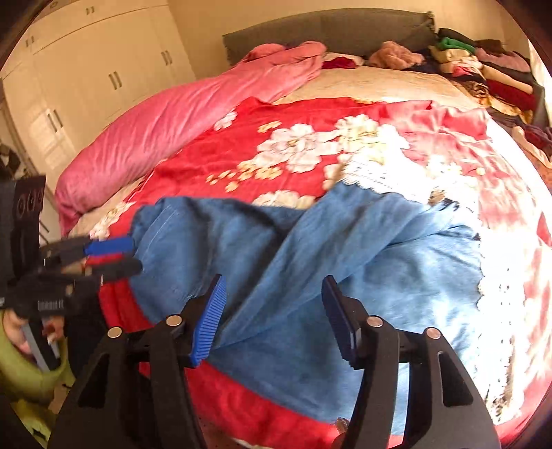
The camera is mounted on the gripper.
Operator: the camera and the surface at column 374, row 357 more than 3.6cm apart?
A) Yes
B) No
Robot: A
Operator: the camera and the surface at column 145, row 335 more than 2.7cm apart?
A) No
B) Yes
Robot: B
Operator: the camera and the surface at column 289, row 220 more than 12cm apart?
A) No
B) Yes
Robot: B
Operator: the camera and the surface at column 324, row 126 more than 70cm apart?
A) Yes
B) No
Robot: B
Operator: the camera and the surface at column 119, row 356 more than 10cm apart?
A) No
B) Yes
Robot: A
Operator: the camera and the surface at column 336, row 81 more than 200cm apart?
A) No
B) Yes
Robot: A
